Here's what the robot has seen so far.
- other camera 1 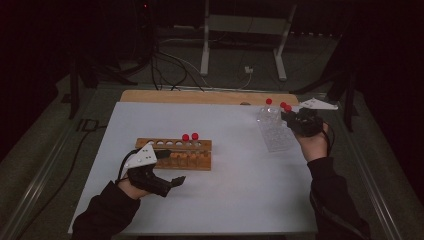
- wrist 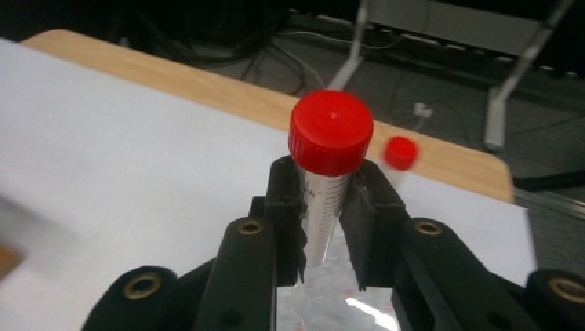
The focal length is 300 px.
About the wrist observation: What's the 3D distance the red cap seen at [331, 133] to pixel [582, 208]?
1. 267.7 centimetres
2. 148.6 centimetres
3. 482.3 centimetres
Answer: 2.
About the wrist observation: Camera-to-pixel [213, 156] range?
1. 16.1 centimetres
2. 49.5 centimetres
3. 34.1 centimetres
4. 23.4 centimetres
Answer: 3.
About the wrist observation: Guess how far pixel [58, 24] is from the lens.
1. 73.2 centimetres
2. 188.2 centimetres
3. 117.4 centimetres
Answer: 3.
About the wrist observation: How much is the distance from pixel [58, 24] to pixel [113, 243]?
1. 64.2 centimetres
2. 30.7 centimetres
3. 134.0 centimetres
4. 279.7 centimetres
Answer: 3.
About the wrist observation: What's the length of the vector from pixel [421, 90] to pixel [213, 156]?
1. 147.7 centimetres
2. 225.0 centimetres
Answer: 1.
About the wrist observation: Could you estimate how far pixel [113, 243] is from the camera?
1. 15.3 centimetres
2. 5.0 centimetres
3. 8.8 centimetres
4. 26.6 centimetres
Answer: 4.
